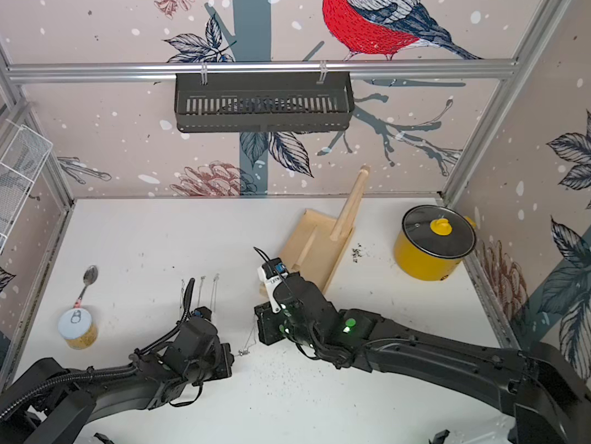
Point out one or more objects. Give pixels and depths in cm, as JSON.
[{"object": "yellow pot with black lid", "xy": [433, 240], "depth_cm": 96.9}, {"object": "metal spoon", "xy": [90, 274], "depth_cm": 103.7}, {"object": "black hanging wire basket", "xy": [235, 101], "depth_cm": 107.6}]
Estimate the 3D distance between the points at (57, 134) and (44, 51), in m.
0.236
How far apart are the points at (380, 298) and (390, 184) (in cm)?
40.8
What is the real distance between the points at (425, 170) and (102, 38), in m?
0.954
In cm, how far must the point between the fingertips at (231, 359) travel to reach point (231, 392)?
7.0
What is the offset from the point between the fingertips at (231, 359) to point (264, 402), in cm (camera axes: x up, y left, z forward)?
-7.7, -7.2, -4.5
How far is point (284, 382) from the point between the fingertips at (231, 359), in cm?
12.7
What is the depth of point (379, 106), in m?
1.039
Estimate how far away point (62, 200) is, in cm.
124.1
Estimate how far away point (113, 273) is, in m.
1.057
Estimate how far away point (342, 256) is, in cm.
107.1
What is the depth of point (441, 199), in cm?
126.5
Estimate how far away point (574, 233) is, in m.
0.773
